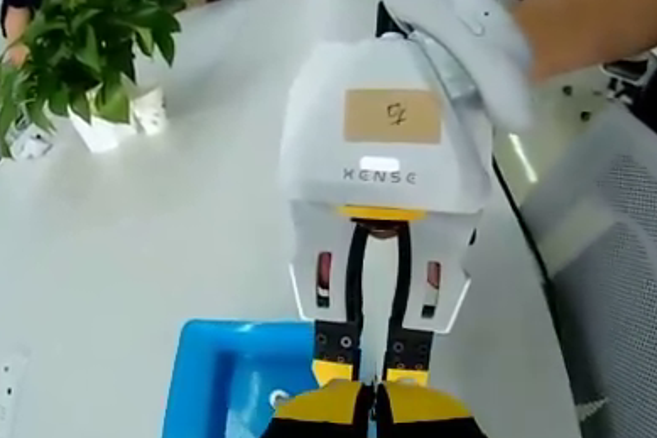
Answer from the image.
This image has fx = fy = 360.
<question>How long is the tan sticker at pixel (x=390, y=117) physically? Reply in plain English.</question>
<answer>I make the tan sticker at pixel (x=390, y=117) about 26 mm.</answer>
